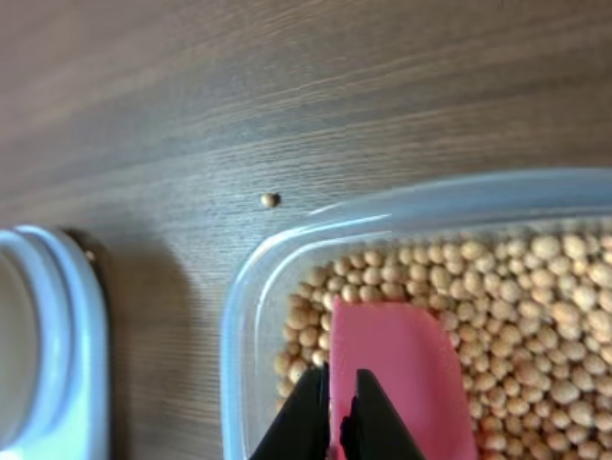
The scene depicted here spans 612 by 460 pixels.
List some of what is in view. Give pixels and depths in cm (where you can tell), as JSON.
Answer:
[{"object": "scale", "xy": [65, 351], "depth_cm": 28.6}, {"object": "scoop", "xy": [403, 365]}]

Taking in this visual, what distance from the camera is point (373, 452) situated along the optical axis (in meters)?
0.061

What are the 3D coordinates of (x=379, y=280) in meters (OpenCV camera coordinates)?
(0.025, 0.017, 0.159)

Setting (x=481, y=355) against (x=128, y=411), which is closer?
(x=481, y=355)

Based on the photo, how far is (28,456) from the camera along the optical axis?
319 mm

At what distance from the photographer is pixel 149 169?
302 mm

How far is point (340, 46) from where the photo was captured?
0.226m

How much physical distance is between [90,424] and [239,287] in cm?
19.8

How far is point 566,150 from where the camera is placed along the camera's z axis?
0.546 ft

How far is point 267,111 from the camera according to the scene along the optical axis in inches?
9.82

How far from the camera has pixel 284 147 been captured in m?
0.242

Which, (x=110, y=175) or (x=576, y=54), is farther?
(x=110, y=175)

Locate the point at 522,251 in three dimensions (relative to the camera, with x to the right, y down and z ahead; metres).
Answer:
(0.065, 0.006, 0.135)

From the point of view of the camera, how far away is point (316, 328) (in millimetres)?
160

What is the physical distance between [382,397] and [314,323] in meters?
0.082

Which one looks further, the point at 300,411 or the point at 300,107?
the point at 300,107

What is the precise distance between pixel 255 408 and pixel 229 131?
6.25 inches

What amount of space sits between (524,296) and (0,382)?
263 mm
